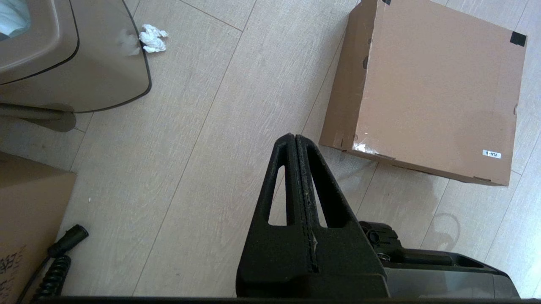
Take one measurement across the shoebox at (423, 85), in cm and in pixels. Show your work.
Real size: about 37.6 cm
Edge pixels: (338, 65), (516, 107)
Apparent size = sqrt((516 - 338)^2 + (107 - 65)^2) = 183 px
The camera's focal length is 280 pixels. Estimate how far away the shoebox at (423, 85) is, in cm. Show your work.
Depth = focal length * real size / apparent size = 280 * 37.6 / 183 = 57.5 cm
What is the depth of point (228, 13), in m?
0.60
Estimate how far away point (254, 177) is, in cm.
64.4
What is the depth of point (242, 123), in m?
0.63
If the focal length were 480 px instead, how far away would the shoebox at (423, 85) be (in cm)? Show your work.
Depth = focal length * real size / apparent size = 480 * 37.6 / 183 = 98.6 cm
